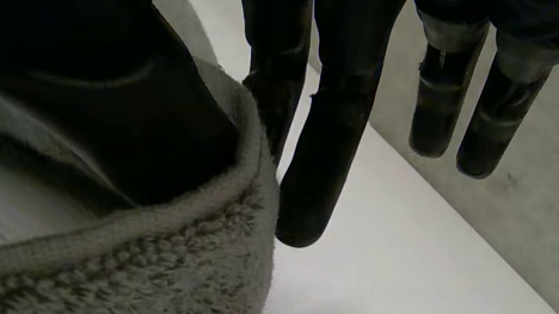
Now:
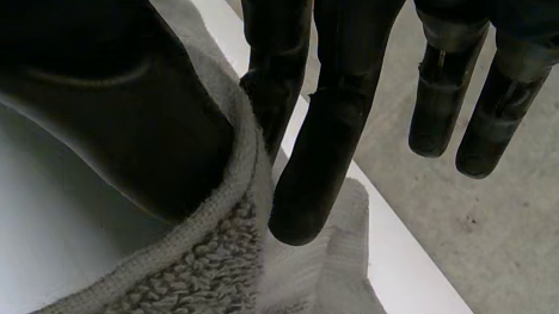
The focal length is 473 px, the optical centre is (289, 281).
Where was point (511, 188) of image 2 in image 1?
[548, 140]
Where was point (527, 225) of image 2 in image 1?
out of view
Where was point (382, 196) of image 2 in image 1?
[411, 165]
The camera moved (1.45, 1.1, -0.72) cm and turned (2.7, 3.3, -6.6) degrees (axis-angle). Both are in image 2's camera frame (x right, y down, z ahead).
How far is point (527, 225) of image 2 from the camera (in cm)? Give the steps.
Same point in image 1: out of view, so can't triangulate
Estimated depth ≈ 60.8 cm
